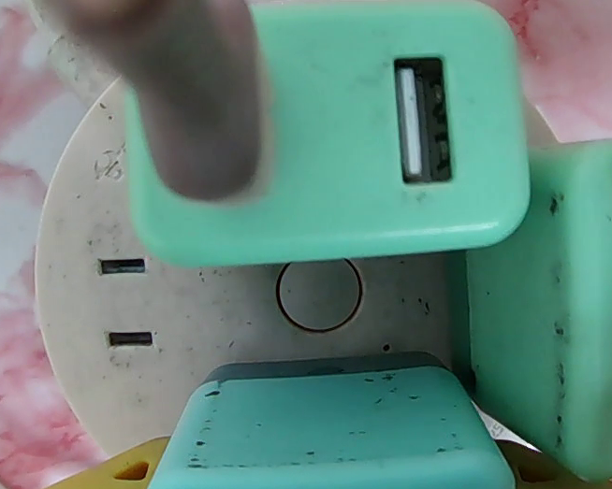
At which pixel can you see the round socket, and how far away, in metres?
[79,284], 0.096 metres

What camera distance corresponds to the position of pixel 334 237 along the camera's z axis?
59 mm

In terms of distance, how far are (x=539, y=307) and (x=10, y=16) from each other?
0.133m

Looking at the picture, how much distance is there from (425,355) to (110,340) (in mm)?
49

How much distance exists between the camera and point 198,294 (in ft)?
0.314

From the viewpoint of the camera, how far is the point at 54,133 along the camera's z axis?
13.7cm

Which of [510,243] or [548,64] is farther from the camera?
[548,64]

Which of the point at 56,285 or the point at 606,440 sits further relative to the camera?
the point at 56,285

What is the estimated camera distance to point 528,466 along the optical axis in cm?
8.1

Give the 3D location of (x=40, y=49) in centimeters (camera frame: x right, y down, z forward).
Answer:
(-6.3, -4.4, 13.4)

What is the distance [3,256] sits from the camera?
0.464ft

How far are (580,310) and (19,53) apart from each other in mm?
132

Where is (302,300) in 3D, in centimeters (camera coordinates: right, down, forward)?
(0.0, 0.8, 9.5)

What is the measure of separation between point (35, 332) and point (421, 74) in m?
0.121

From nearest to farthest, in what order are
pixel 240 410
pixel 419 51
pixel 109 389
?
pixel 419 51, pixel 240 410, pixel 109 389

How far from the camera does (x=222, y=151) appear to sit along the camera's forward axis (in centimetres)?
5.4

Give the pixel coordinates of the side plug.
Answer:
(574, 319)

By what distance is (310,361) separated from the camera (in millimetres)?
95

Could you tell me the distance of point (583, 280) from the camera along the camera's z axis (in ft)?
0.202
